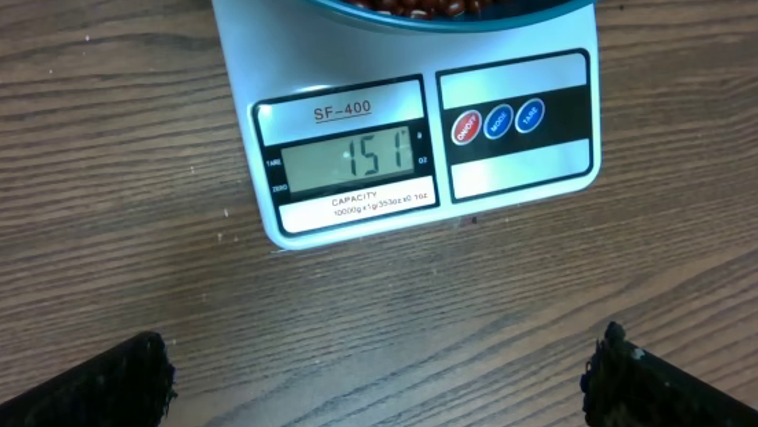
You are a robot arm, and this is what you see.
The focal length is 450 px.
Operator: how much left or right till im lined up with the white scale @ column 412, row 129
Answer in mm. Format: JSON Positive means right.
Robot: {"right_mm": 10}
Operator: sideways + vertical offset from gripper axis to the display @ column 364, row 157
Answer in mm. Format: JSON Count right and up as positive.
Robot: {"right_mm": -10, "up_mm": 8}
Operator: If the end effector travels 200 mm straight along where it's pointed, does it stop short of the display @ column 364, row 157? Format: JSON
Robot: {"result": false}
